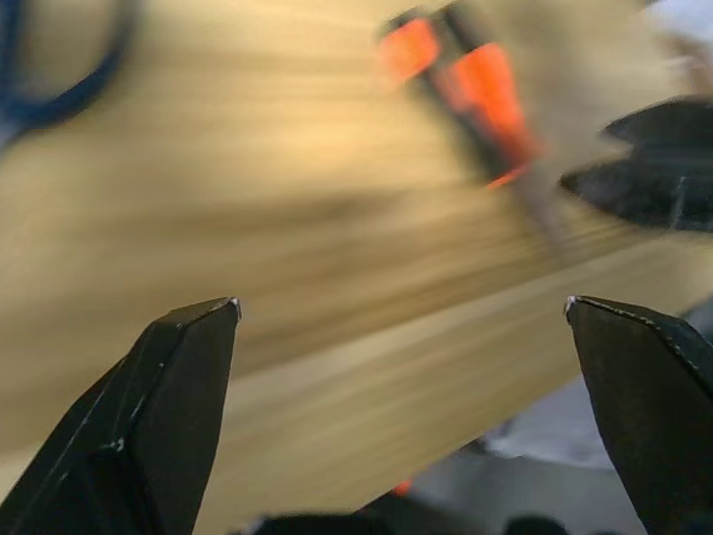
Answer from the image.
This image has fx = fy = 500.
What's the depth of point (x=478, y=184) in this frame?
Approximately 0.252 m.
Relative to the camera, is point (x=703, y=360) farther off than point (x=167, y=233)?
no
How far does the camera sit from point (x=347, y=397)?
It's roughly 0.182 m from the lens.
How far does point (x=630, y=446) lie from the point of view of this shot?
The depth is 0.082 m.
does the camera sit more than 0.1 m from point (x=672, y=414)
no
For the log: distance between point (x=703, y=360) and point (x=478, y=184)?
Just about 0.191 m.
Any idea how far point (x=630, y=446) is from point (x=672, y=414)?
I get 0.014 m.
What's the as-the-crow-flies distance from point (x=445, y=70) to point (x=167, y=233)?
approx 0.158 m
